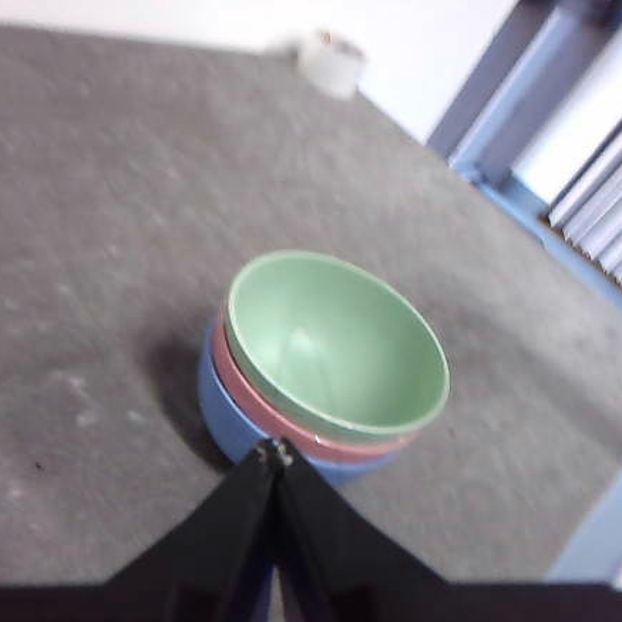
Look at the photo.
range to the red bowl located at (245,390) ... 35.9 cm
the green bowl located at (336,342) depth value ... 48.7 cm
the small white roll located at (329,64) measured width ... 12.2 cm
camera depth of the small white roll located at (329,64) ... 105.3 cm
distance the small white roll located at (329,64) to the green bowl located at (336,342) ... 71.9 cm
